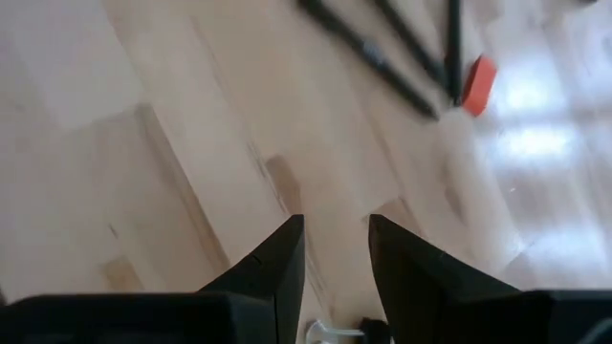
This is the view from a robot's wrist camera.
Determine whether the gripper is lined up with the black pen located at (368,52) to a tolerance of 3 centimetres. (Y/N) N
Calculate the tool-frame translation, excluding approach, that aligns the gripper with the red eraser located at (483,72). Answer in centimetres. 13.0 centimetres right and 4.4 centimetres up
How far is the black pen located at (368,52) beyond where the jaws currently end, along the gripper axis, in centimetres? 13.1 centimetres
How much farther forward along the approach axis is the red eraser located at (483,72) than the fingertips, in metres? 0.171 metres
